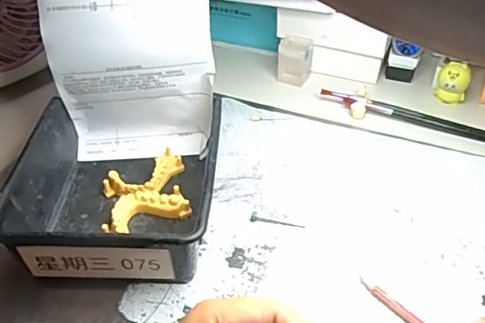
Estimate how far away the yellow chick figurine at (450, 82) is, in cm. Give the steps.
Opposite edges: (452, 60), (452, 104)
Real size across the line of sight ≈ 4.9 cm
Size in pixels = 104 − 60 = 44 px
Focal length ≈ 500 px
Depth = focal length × real size / size in pixels = 500 × 4.9 / 44 = 55.7 cm
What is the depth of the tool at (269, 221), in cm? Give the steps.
Opposite edges: (249, 219), (305, 226)
Real size across the line of sight ≈ 4.9 cm
Size in pixels = √((305 − 249)² + (226 − 219)²) = 56 px
Depth = focal length × real size / size in pixels = 500 × 4.9 / 56 = 43.8 cm
